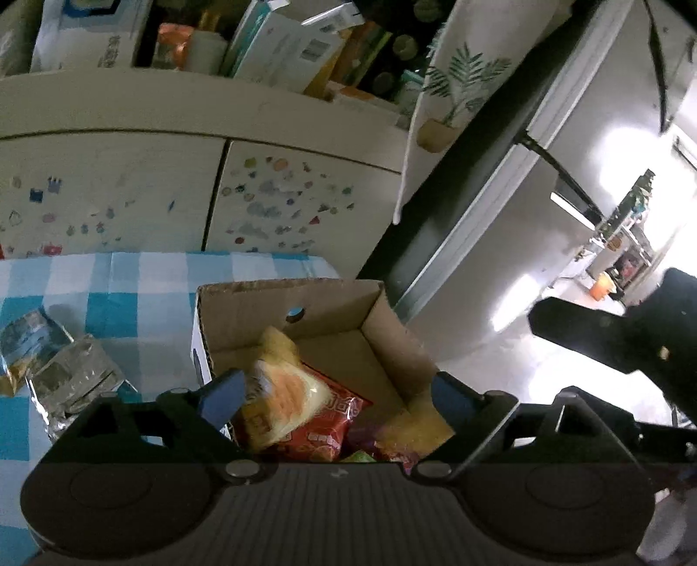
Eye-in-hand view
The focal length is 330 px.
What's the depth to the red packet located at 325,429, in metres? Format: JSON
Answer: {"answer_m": 0.226}
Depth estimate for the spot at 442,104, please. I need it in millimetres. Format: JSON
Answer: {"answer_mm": 312}
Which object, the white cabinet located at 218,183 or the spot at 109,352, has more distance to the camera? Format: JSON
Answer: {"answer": "white cabinet located at 218,183"}
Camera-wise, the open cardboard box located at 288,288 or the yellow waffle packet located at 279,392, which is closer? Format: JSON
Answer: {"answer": "yellow waffle packet"}
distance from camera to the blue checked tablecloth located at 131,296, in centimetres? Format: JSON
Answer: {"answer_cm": 27.5}
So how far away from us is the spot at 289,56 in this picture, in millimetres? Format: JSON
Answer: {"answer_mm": 227}
